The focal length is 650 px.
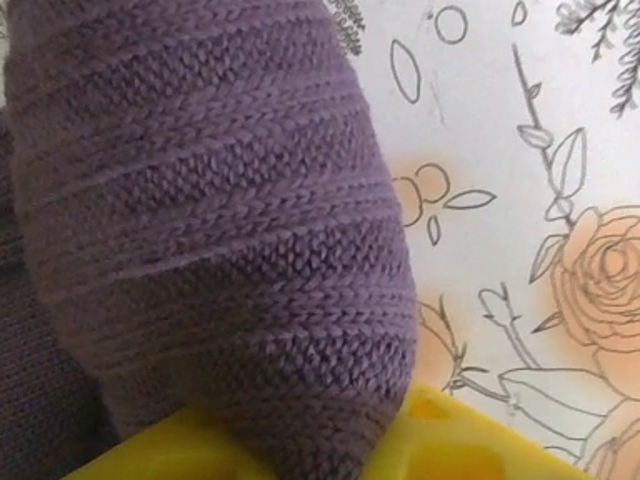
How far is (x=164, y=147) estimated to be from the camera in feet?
0.238

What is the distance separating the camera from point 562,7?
0.360 feet

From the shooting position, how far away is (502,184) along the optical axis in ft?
0.375

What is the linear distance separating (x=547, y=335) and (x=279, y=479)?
2.57 inches

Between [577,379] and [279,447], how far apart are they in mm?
69

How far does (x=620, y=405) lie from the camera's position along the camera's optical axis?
0.118 metres

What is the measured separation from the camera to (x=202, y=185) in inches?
2.89

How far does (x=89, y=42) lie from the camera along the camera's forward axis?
0.239 feet

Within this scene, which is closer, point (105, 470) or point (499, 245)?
point (105, 470)

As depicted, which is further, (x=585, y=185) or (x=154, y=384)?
(x=585, y=185)

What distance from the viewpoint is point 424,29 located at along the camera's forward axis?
0.112 m

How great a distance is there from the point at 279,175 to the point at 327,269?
12 mm

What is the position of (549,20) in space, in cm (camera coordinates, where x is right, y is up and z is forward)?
(4.0, 3.8, 11.0)

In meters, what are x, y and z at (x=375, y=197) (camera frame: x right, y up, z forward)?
(0.007, 0.005, 0.079)

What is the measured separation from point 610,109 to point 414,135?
0.034 m

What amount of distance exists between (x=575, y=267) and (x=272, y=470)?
0.070 m

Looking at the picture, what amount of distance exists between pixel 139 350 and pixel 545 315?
7.2 cm

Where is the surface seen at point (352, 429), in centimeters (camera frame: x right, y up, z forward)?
(0.3, -2.0, 7.2)

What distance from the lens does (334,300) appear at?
7.2cm

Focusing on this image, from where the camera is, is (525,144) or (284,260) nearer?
(284,260)

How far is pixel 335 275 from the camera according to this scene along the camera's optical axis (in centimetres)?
7.3
